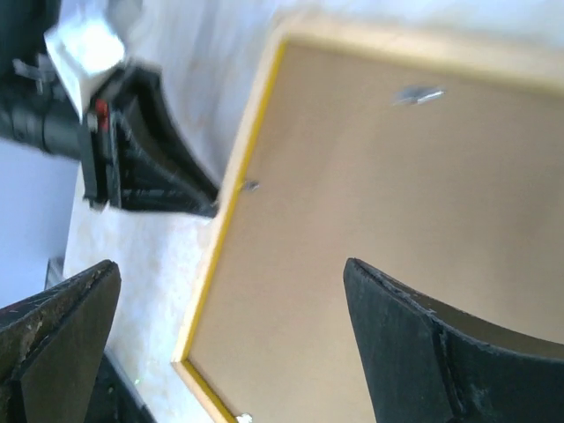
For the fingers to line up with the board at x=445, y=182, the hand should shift 11.9 centimetres right.
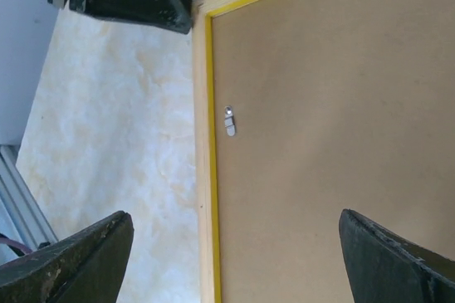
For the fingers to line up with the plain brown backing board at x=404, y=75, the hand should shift 9.7 centimetres right.
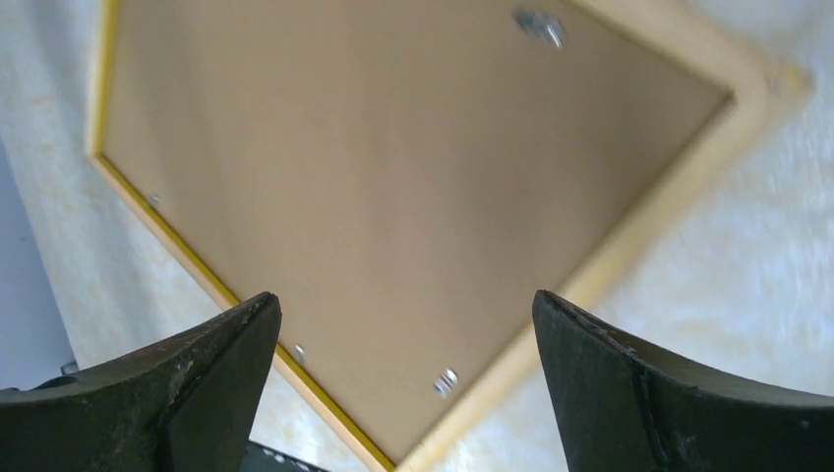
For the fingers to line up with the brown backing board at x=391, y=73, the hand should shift 1.1 centimetres left.
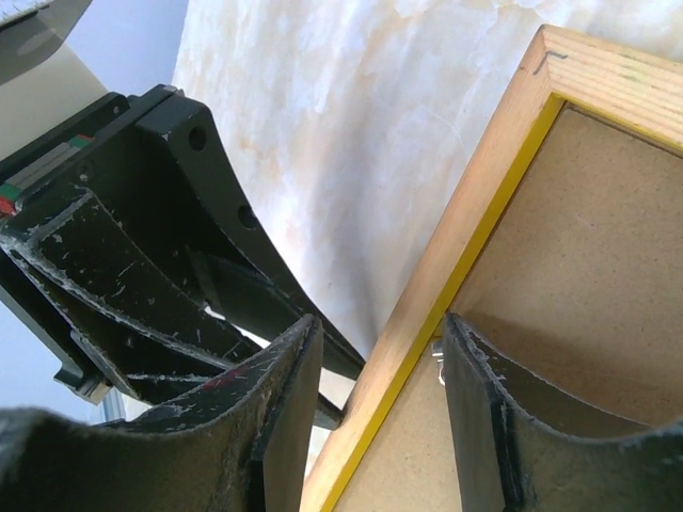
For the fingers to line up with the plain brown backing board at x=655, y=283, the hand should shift 6.5 centimetres right.
